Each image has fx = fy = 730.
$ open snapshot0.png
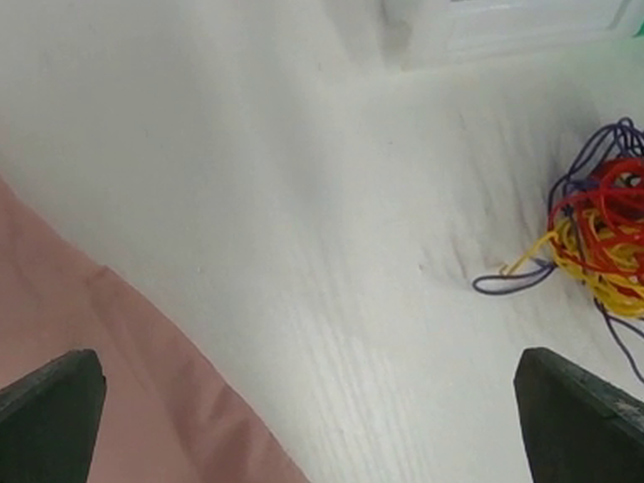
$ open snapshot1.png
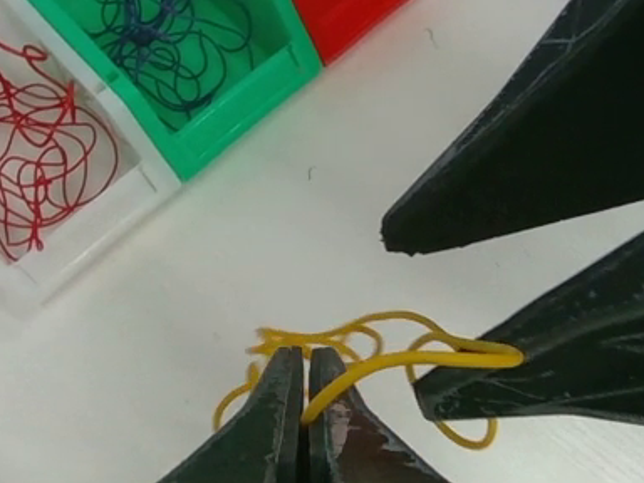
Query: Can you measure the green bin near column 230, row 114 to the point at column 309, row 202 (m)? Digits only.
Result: 0.076
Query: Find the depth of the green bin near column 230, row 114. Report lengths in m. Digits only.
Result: 0.458
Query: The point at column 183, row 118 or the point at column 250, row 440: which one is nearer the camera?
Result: point at column 250, row 440
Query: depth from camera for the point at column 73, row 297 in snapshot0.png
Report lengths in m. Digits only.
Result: 0.260
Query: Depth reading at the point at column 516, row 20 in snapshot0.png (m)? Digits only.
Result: 0.303
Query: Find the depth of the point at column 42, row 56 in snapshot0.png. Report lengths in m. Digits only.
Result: 0.277
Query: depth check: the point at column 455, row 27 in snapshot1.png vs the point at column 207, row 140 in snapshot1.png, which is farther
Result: point at column 455, row 27 in snapshot1.png
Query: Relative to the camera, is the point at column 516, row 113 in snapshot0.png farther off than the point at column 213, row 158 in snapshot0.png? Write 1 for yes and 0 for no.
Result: 1
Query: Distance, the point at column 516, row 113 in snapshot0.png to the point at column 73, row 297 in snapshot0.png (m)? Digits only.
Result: 0.219
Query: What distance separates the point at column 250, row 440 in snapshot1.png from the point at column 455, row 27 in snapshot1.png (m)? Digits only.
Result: 0.480
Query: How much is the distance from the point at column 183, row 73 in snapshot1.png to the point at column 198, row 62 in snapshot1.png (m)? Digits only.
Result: 0.013
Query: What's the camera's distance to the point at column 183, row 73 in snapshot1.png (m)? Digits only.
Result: 0.502
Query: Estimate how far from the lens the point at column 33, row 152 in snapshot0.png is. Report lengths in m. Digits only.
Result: 0.275
